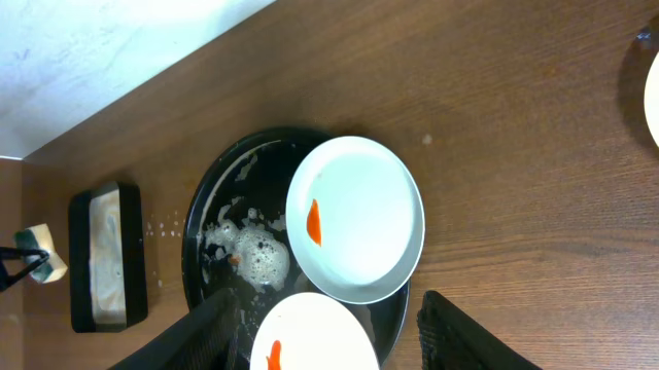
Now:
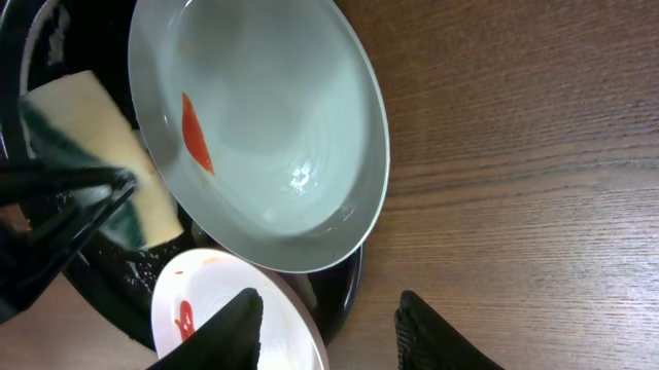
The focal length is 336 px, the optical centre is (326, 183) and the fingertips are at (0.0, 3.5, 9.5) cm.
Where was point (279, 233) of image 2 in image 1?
[354, 283]
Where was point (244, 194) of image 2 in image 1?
[336, 260]
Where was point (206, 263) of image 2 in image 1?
[304, 300]
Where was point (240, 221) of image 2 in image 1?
[331, 275]
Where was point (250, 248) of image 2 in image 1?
[335, 290]
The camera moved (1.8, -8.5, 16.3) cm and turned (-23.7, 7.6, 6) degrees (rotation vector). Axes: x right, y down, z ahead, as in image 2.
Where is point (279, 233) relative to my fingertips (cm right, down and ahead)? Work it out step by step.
Match in image 1: (354, 283)
Lens distortion: small
Corrected for the turn = (354, 283) rotated by (23.7, -7.6, -6) degrees = (311, 140)
Disparity in y = 140 - 233 = -93 px
Pixels from centre = 140 - 183 = -43 px
Depth = (focal length * move down - pixels from centre * move ahead) / disparity = (336 * (-8.5) - (-43) * 16.3) / (-93) = (-2856 - (-700.9)) / (-93) = -2155.1 / (-93) = 23.2 cm
Right of the camera = (x - centre x) * depth / focal length = (279 - 326) * 23.2 / 336 = -3.2 cm
Down from the camera = (y - centre y) * depth / focal length = (233 - 183) * 23.2 / 336 = 3.5 cm
From the fingertips = (right, down, depth) - fingertips = (-3.2, 3.5, 23.2) - (0.0, 3.5, 9.5) = (-3.2, 0.0, 13.7) cm
If I closed now, would that point be between the fingertips? no
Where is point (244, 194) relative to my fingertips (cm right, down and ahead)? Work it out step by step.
Match in image 1: (336, 260)
Lens distortion: small
Corrected for the turn = (336, 260) rotated by (23.7, -7.6, -6) degrees = (291, 120)
Disparity in y = 120 - 194 = -74 px
Pixels from centre = 120 - 183 = -63 px
Depth = (focal length * move down - pixels from centre * move ahead) / disparity = (336 * (-8.5) - (-63) * 16.3) / (-74) = (-2856 - (-1026.9)) / (-74) = -1829.1 / (-74) = 24.7 cm
Right of the camera = (x - centre x) * depth / focal length = (244 - 326) * 24.7 / 336 = -6.0 cm
Down from the camera = (y - centre y) * depth / focal length = (194 - 183) * 24.7 / 336 = 0.8 cm
From the fingertips = (right, down, depth) - fingertips = (-6.0, 0.8, 24.7) - (0.0, 3.5, 9.5) = (-6.0, -2.7, 15.2) cm
If I closed now, would that point be between the fingertips? no
